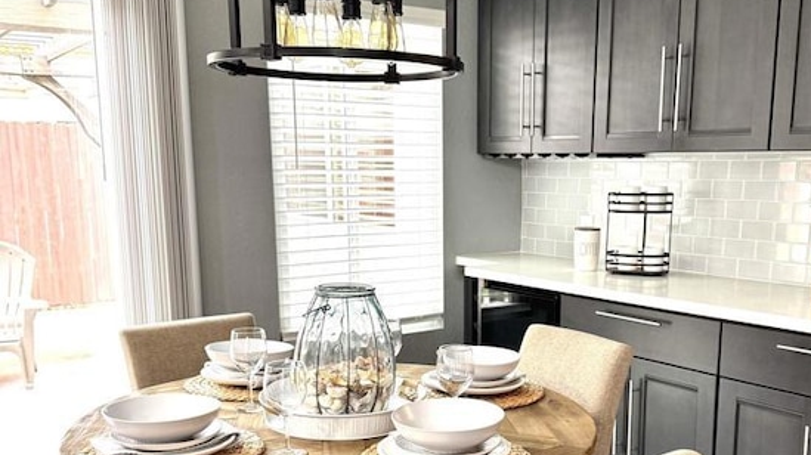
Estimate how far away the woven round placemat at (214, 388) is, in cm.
237.7
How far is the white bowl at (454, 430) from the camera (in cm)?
193.0
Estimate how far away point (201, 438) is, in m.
1.861
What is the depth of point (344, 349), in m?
2.023
